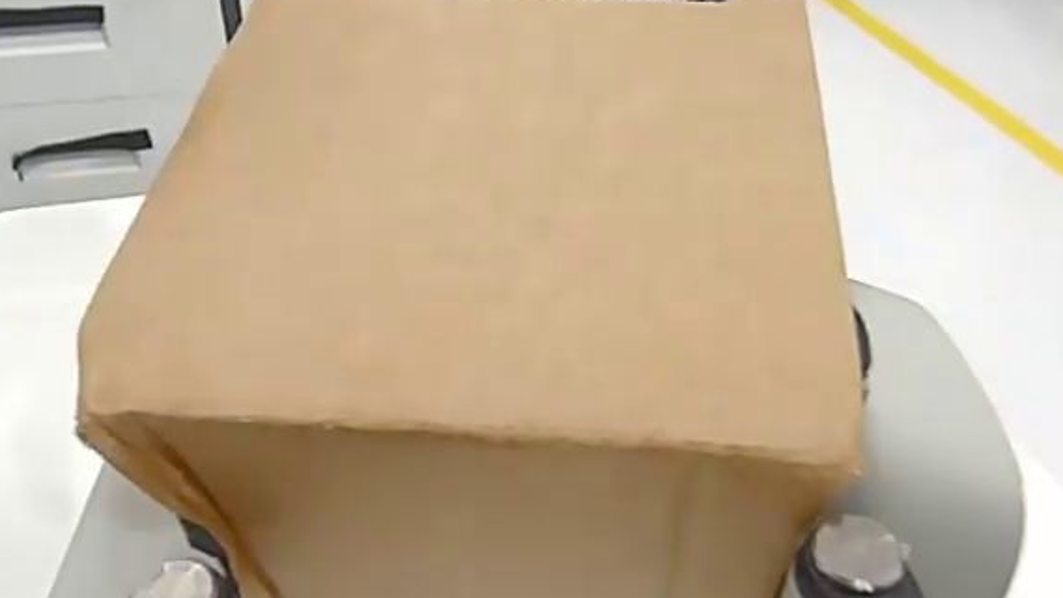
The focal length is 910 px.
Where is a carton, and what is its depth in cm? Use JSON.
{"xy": [475, 228], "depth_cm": 9.9}
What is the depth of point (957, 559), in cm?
8.9
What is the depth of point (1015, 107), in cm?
245.6
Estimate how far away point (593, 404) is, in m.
0.088
